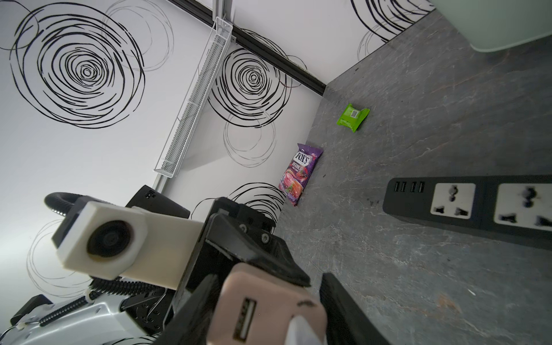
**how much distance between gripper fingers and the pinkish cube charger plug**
Roughly 2.7 centimeters.

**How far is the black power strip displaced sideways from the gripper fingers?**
Right by 19.0 centimeters.

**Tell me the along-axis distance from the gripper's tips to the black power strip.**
Roughly 8.4 centimeters.

